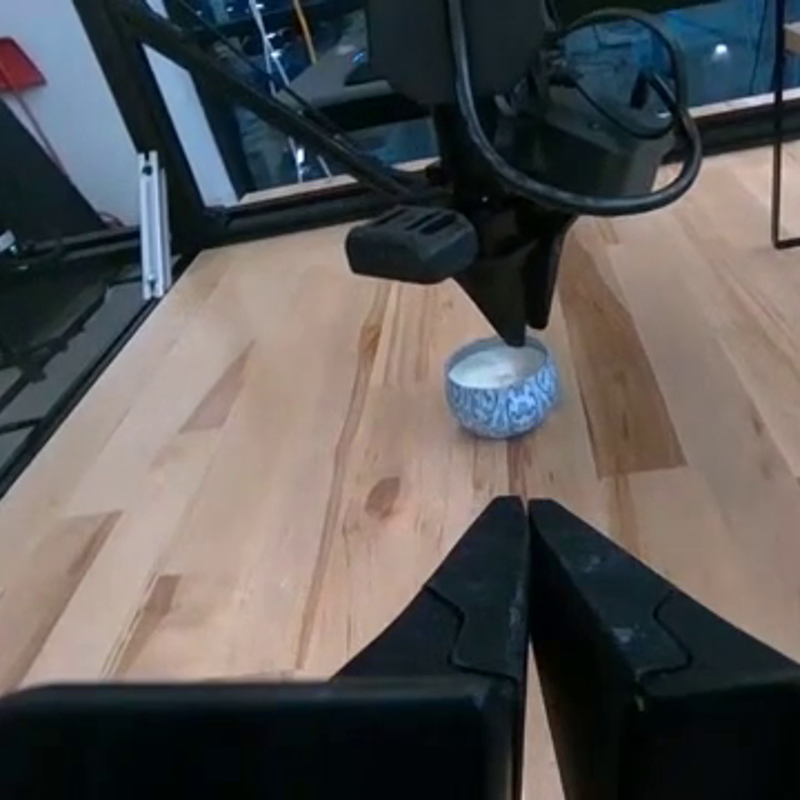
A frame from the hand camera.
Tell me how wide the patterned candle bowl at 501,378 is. 6.0 cm.
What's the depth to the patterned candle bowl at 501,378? 39.3 cm.
